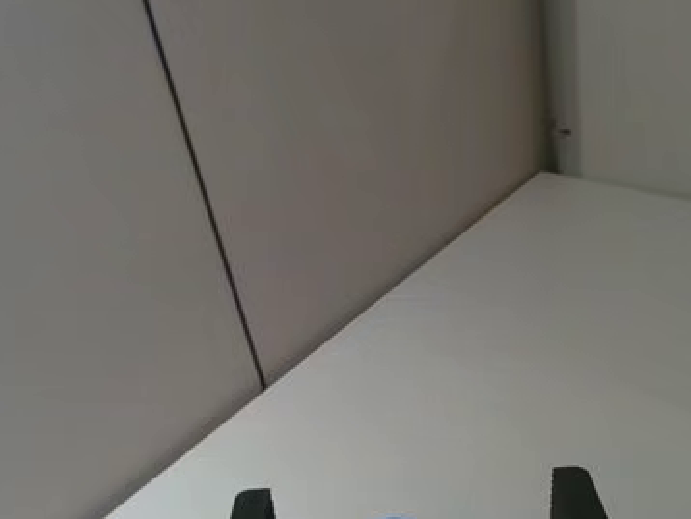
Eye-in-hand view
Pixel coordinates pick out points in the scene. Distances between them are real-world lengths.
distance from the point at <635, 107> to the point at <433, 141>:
21 centimetres.
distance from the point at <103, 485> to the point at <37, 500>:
5 centimetres.
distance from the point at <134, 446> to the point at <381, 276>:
26 centimetres.
